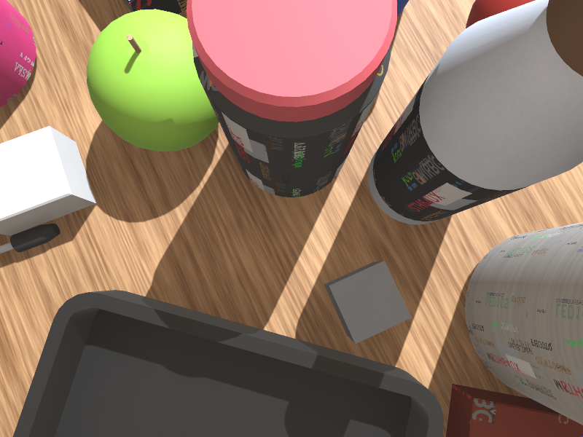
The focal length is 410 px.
The distance from the camera to the plug at (31, 238) comes out to 22.2 cm.
From the cube at (367, 301) to the plug at (31, 238) it is 18.2 cm.
The photo places the cube at (367, 301) at a depth of 19.8 cm.
Between the spot at (454, 190) and the spot at (471, 334), the one closer to the camera is the spot at (454, 190).
Of the spot at (398, 422) and the spot at (572, 140), the more remote from the camera is the spot at (398, 422).
The estimated distance from the spot at (454, 190) to the spot at (48, 214) is 20.5 cm.
Measured from the camera, the spot at (345, 238) is 23.2 cm away.
